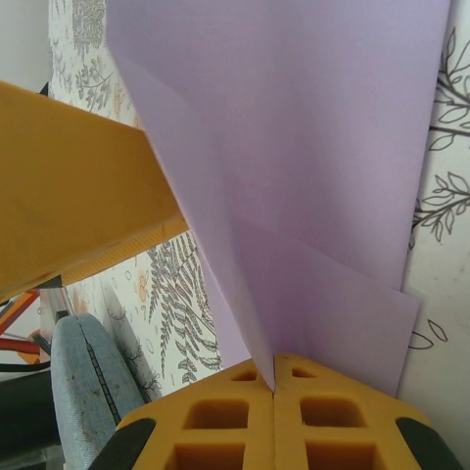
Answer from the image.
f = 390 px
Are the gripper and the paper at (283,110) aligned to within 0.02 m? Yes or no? no
